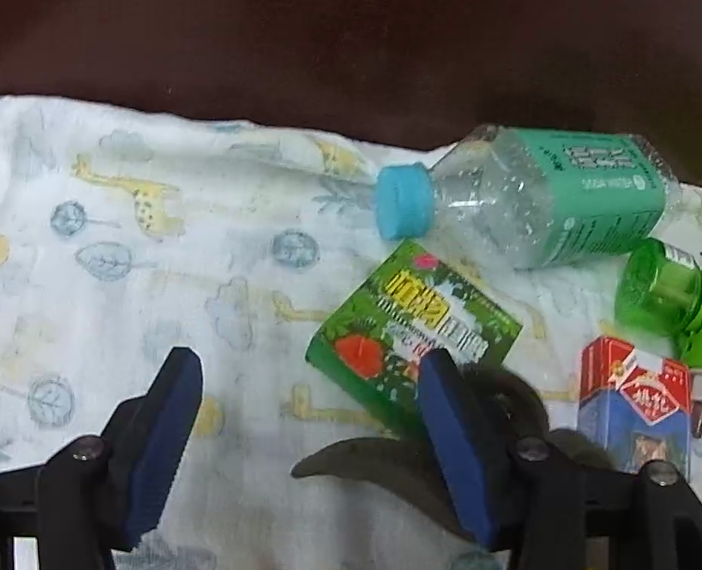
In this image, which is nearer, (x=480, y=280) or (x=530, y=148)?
(x=530, y=148)

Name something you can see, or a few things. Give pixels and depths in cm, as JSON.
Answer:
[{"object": "small green box", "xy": [413, 329], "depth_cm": 16.0}, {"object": "green plug-in vaporizer", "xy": [691, 306], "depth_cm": 17.5}, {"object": "giraffe-print cloth", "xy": [28, 276], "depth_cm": 15.6}, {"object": "plastic bottle", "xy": [533, 201], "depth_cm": 16.7}]

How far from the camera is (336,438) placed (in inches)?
5.98

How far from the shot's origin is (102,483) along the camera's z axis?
68mm

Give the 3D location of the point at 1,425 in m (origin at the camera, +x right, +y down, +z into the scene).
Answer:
(-0.121, 0.054, 0.124)

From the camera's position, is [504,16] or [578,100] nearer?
[504,16]

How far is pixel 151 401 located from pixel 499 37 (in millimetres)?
186

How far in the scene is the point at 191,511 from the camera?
0.128 meters

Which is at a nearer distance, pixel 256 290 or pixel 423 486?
pixel 423 486

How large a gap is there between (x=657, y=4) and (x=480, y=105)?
0.352 ft

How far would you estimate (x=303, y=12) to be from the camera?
0.507 feet

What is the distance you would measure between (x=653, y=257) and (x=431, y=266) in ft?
0.354

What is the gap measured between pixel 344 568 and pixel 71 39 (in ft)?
0.734

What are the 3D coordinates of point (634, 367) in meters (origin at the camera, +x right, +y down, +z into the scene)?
(0.122, 0.038, 0.170)

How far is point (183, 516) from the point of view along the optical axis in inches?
4.98

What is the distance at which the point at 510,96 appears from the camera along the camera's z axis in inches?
7.68

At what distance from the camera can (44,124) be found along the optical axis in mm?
163

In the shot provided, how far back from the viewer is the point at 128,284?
6.52 inches
